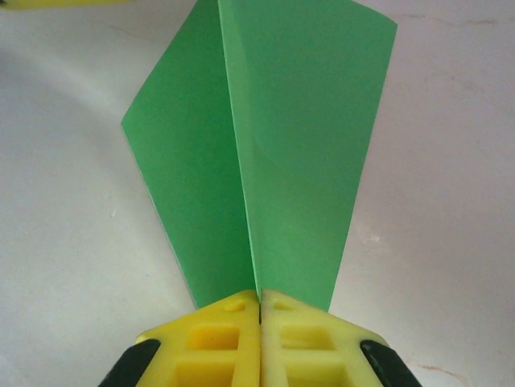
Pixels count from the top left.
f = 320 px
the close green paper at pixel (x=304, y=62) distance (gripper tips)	110 millimetres
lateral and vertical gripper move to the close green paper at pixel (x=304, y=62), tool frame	right 20 millimetres, then up 61 millimetres
